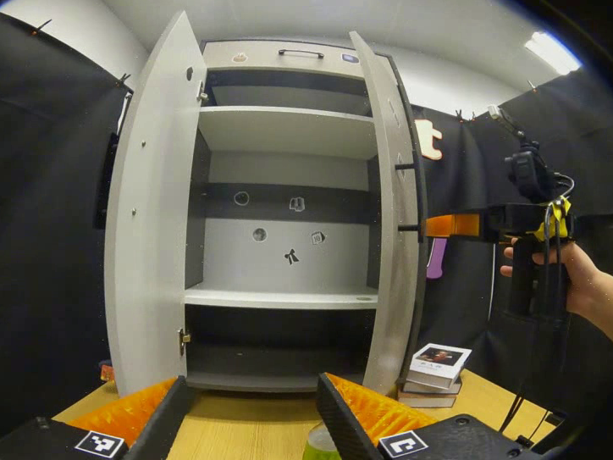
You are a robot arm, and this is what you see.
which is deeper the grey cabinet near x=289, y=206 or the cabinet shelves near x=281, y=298 the grey cabinet
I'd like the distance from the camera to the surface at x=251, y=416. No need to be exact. about 47 centimetres
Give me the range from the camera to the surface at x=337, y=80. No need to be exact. about 59 centimetres
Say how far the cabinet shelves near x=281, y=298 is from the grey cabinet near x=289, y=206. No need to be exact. about 33 centimetres
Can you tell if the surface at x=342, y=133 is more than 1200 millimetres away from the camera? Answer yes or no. no
